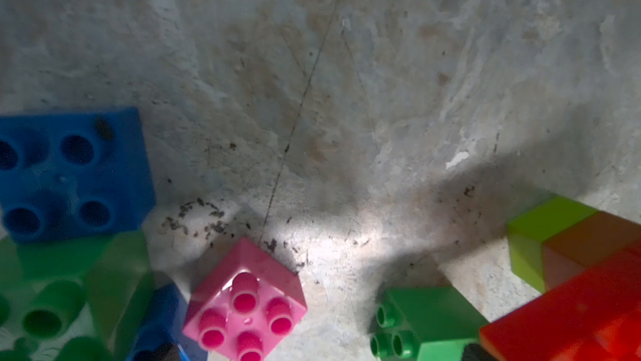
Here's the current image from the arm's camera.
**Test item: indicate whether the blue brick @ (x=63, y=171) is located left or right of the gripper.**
Pretty sure it's left.

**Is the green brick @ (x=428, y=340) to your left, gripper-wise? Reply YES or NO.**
NO

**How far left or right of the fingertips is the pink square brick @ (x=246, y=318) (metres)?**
That's 0.027 metres left.

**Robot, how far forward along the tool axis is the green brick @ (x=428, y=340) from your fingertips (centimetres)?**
The green brick @ (x=428, y=340) is 1.6 centimetres ahead.

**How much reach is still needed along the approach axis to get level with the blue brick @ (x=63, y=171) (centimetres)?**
Around 1.0 centimetres to go.

